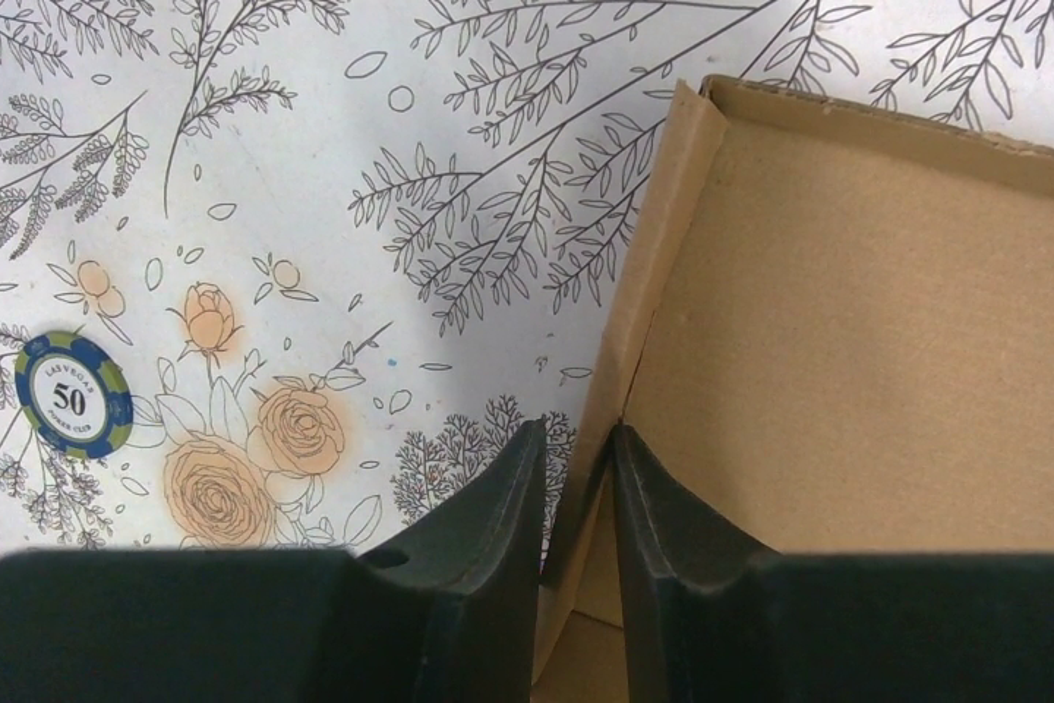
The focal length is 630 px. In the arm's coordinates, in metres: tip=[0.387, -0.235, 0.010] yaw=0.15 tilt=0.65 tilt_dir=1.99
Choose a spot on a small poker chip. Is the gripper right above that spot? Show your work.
Small poker chip: at (73, 391)
Where the gripper would land: (582, 437)
Error right in the image ≈ -0.158 m
Error up in the image ≈ -0.001 m
Image right, in the arm's axes = (cos(yaw), sin(yaw)) = (cos(0.15), sin(0.15)) = (0.989, 0.149)
Image up, in the arm's axes = (-sin(yaw), cos(yaw)) = (-0.149, 0.989)
Move = error right × image right + error up × image up = -0.158 × (0.989, 0.149) + (-0.001) × (-0.149, 0.989) = (-0.156, -0.025) m
Goal = tip + move = (0.387, -0.235) + (-0.156, -0.025) = (0.231, -0.260) m
Length of the move = √((-0.156)² + (-0.025)²) = 0.158 m
Lined up (within 0.02 m)? 0.158 ≥ 0.02, so no
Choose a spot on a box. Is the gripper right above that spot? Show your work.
Box: at (905, 352)
Where the gripper would land: (582, 437)
Error right in the image ≈ 0.068 m
Error up in the image ≈ 0.024 m
Image right, in the arm's axes = (cos(yaw), sin(yaw)) = (cos(0.15), sin(0.15)) = (0.989, 0.149)
Image up, in the arm's axes = (-sin(yaw), cos(yaw)) = (-0.149, 0.989)
Move = error right × image right + error up × image up = 0.068 × (0.989, 0.149) + 0.024 × (-0.149, 0.989) = (0.064, 0.034) m
Goal = tip + move = (0.387, -0.235) + (0.064, 0.034) = (0.451, -0.201) m
Length of the move = √(0.064² + 0.034²) = 0.072 m
Lined up (within 0.02 m)? 0.072 ≥ 0.02, so no
